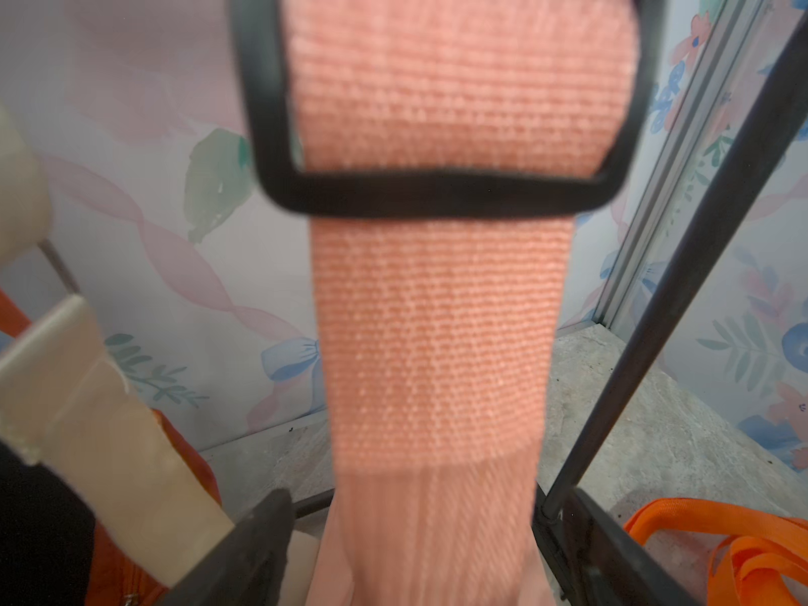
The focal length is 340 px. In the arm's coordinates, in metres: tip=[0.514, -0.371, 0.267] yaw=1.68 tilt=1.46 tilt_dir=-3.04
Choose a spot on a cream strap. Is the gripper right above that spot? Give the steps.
Cream strap: at (57, 402)
Where the gripper would land: below the image
Error right in the image ≈ -0.096 m
Error up in the image ≈ 0.008 m
Image right, in the arm's axes = (cos(yaw), sin(yaw)) = (cos(1.68), sin(1.68)) = (-0.109, 0.994)
Image up, in the arm's axes = (-sin(yaw), cos(yaw)) = (-0.994, -0.109)
Move = error right × image right + error up × image up = -0.096 × (-0.109, 0.994) + 0.008 × (-0.994, -0.109) = (0.003, -0.096) m
Goal = tip + move = (0.514, -0.371) + (0.003, -0.096) = (0.517, -0.467) m
Distance to move = √(0.003² + (-0.096)²) = 0.096 m
Lined up (within 0.02 m)? 0.096 ≥ 0.02, so no
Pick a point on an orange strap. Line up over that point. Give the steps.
Orange strap: at (774, 548)
Where the gripper would land: below the image
Error right in the image ≈ 0.309 m
Error up in the image ≈ 0.082 m
Image right, in the arm's axes = (cos(yaw), sin(yaw)) = (cos(1.68), sin(1.68)) = (-0.109, 0.994)
Image up, in the arm's axes = (-sin(yaw), cos(yaw)) = (-0.994, -0.109)
Move = error right × image right + error up × image up = 0.309 × (-0.109, 0.994) + 0.082 × (-0.994, -0.109) = (-0.115, 0.298) m
Goal = tip + move = (0.514, -0.371) + (-0.115, 0.298) = (0.399, -0.073) m
Distance to move = √((-0.115)² + 0.298²) = 0.319 m
Lined up before moving (within 0.02 m)? 0.319 ≥ 0.02, so no
